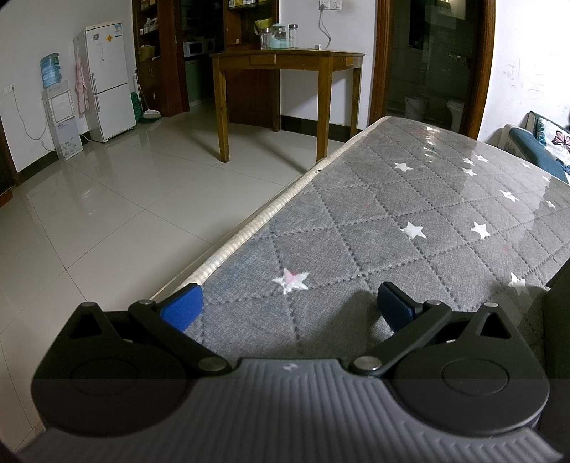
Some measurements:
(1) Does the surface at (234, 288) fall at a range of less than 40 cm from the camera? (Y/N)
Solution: Y
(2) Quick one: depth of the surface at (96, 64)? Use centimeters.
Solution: 190.7 cm
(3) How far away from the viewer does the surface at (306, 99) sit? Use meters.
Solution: 2.205 m
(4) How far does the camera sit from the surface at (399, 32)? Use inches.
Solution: 112.6 in
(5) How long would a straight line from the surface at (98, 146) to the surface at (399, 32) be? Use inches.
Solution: 166.6 in
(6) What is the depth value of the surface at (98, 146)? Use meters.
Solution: 2.365 m
